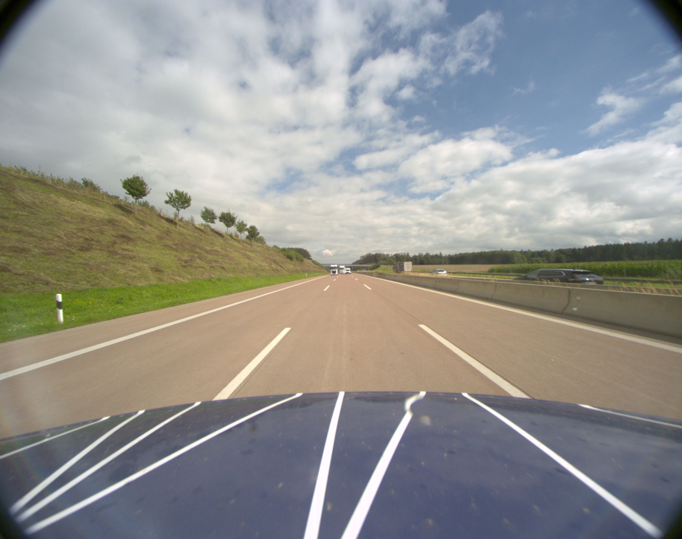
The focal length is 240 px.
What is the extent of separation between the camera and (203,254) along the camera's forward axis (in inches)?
1201

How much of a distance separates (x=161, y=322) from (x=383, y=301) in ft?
30.4

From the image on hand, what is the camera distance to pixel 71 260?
1395cm

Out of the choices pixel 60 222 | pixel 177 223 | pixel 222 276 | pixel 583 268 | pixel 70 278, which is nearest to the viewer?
pixel 70 278

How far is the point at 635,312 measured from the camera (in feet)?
18.1

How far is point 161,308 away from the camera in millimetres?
11108

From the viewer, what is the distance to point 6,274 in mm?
10513

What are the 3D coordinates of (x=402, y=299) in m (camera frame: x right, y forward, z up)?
(3.22, 12.85, -1.44)

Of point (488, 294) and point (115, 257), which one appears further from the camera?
point (115, 257)

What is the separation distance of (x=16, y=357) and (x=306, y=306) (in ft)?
26.6

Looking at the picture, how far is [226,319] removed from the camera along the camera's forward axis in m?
8.58

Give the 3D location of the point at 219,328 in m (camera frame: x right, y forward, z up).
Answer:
(-3.72, 7.24, -1.71)

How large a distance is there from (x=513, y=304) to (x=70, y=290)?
802 inches

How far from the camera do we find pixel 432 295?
13.8m

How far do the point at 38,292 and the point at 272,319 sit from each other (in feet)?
37.4

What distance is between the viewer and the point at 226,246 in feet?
139

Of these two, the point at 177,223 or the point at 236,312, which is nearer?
the point at 236,312

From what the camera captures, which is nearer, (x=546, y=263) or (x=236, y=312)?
(x=236, y=312)

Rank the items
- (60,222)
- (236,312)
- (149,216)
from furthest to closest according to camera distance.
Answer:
(149,216) > (60,222) > (236,312)

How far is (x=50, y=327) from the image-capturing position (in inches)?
283

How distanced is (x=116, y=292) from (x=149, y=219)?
22.3 metres

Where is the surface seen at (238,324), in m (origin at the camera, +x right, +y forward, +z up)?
(-3.35, 7.71, -1.68)

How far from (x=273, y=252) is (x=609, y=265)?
249 ft
